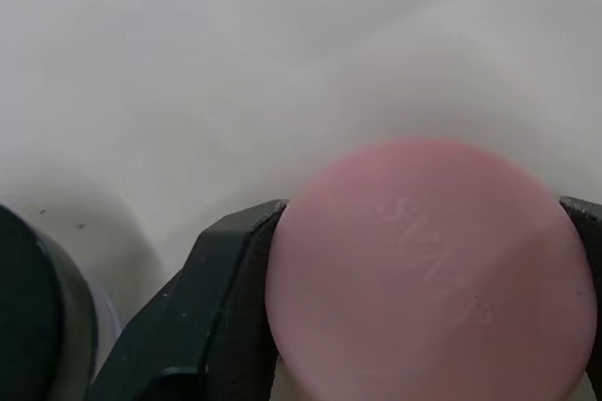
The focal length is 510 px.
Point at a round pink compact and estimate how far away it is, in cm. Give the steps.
Location: (433, 299)
Opposite edges: (290, 370), (574, 228)
Apparent span = sqrt((574 - 290)**2 + (370 - 228)**2) = 318 px
Physical span ~ 4.9 cm
Distance from the camera = focal length * physical span / apparent span = 510 * 4.9 / 318 = 7.9 cm
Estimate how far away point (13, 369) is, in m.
0.069
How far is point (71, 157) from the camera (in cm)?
11.6
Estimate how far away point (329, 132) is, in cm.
12.3
